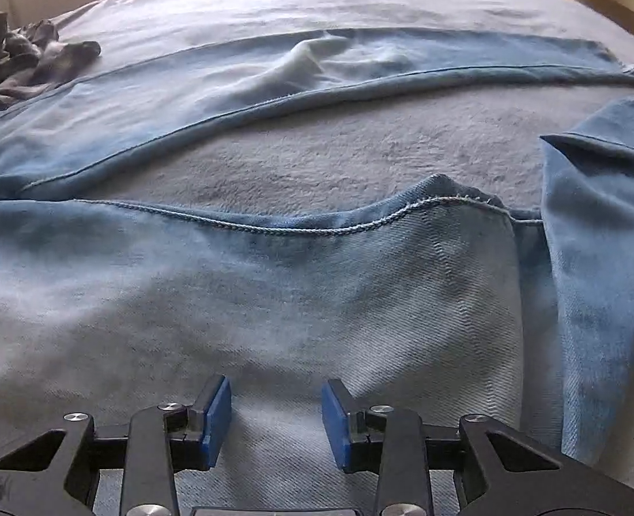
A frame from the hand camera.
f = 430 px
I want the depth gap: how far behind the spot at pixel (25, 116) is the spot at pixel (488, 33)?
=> 12.5 cm
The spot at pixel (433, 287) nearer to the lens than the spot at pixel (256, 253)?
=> yes
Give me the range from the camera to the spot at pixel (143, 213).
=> 21.6 cm
